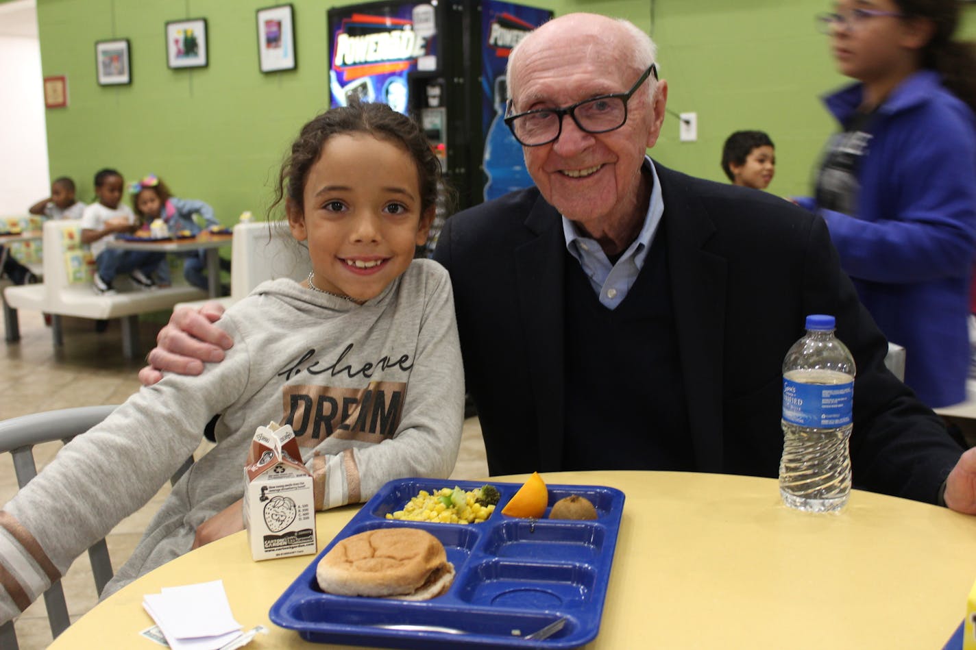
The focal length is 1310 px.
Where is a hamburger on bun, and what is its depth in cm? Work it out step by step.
Position in the image: (386, 565)
Edge pixels: (317, 567), (452, 564)
Apparent span = sqrt((452 - 317)**2 + (567 - 564)**2) = 135 px
True span ~ 10.2 cm
Depth = focal length * true span / apparent span = 1310 * 10.2 / 135 = 99.0 cm
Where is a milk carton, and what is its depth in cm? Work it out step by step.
Position in the image: (278, 496)
Edge pixels: (273, 422), (283, 556)
Apparent span = sqrt((283 - 273)**2 + (556 - 422)**2) = 134 px
True span ~ 11.0 cm
Depth = focal length * true span / apparent span = 1310 * 11.0 / 134 = 107.5 cm
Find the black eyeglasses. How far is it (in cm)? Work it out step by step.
Position in the image: (579, 112)
Edge pixels: (513, 133), (657, 77)
Apparent span = sqrt((657 - 513)**2 + (133 - 77)**2) = 155 px
True span ~ 16.1 cm
Depth = focal length * true span / apparent span = 1310 * 16.1 / 155 = 136.1 cm
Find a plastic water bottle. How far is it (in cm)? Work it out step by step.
Position in the image: (817, 420)
Edge pixels: (815, 511), (821, 314)
Apparent span = sqrt((821 - 815)**2 + (511 - 314)**2) = 197 px
True span ~ 17.9 cm
Depth = focal length * true span / apparent span = 1310 * 17.9 / 197 = 119.0 cm
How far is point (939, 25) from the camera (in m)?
1.71
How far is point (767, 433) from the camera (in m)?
1.42
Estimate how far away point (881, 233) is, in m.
1.62
